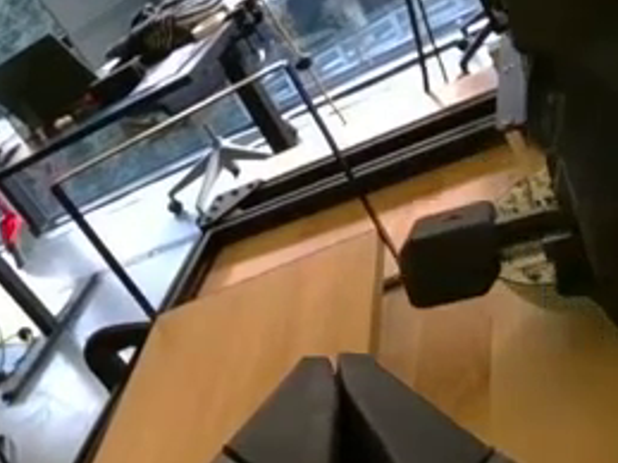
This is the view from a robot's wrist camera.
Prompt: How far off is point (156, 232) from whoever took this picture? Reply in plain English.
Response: Along the camera's viewing axis, point (156, 232) is 338cm out.

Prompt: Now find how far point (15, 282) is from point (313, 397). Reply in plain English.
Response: The vector from point (313, 397) to point (15, 282) has a length of 327cm.

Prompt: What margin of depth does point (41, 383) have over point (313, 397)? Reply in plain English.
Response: The depth of point (41, 383) minus the depth of point (313, 397) comes out to 274cm.

